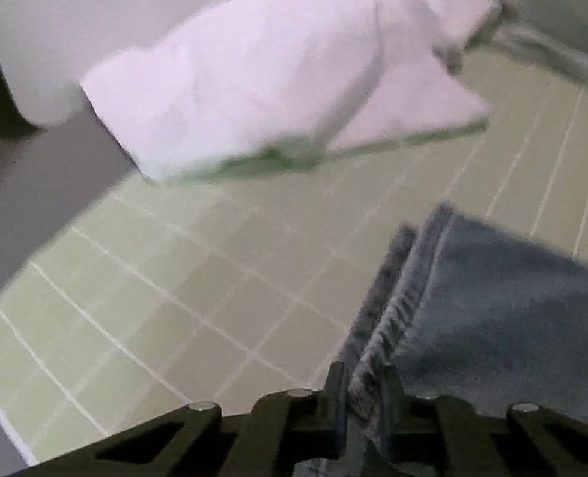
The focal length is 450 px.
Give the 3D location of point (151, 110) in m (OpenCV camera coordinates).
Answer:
(-0.146, -0.128, 0.426)

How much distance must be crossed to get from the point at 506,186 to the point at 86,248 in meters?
0.34

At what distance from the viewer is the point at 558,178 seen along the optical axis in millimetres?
351

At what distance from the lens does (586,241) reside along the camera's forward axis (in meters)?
0.30

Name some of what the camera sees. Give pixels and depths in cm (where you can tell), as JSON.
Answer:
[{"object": "green grid mat", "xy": [173, 300], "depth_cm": 28.9}, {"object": "jeans", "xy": [573, 312]}]

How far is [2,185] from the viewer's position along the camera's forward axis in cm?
40.4

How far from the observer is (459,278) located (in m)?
0.27

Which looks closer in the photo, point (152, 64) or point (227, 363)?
point (227, 363)

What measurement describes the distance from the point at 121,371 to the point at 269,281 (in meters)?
0.11

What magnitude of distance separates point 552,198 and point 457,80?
0.690 feet

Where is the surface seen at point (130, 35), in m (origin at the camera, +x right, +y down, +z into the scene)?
(-0.216, -0.259, 0.509)

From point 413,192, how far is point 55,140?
0.39m

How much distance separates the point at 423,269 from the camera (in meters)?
0.28

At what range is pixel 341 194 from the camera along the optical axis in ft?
1.14

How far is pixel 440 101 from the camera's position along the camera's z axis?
409 millimetres

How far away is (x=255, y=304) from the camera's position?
0.927ft

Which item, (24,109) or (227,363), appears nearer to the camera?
(227,363)

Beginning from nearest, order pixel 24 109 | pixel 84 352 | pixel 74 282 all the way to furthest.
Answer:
pixel 84 352, pixel 74 282, pixel 24 109
